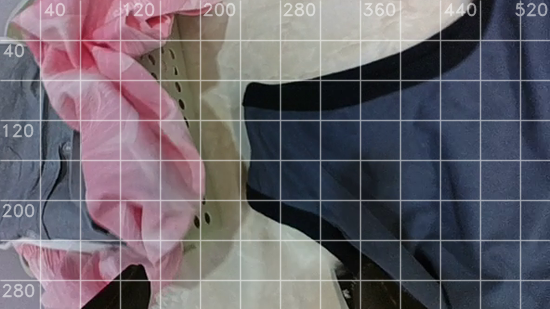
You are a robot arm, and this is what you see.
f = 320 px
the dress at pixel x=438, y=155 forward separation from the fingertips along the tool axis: 0.095 metres.
